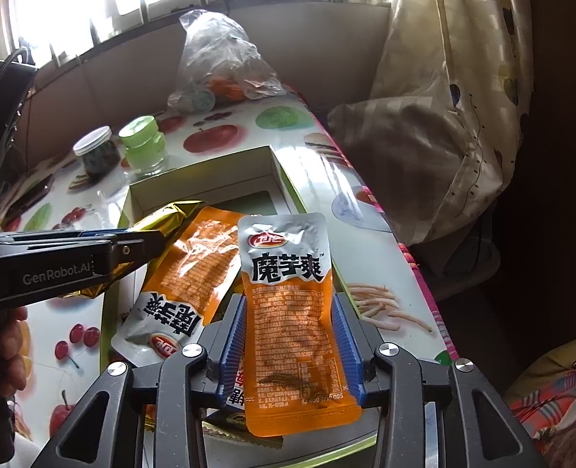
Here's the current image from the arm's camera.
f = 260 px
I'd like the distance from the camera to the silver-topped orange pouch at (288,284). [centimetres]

The camera sees the silver-topped orange pouch at (288,284) at a depth of 13 centimetres.

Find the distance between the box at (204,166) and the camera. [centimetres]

The distance from the camera to the box at (204,166) is 23 centimetres.

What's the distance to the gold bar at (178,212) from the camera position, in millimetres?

The camera sees the gold bar at (178,212) at a depth of 170 millimetres.

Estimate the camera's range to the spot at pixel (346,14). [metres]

From the viewpoint of this photo, the spot at pixel (346,14) is 0.43 metres away.

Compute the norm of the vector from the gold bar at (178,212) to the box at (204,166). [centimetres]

distance from the gold bar at (178,212) to the box at (204,166) is roughly 8 centimetres

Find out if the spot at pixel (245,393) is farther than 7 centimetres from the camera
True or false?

True

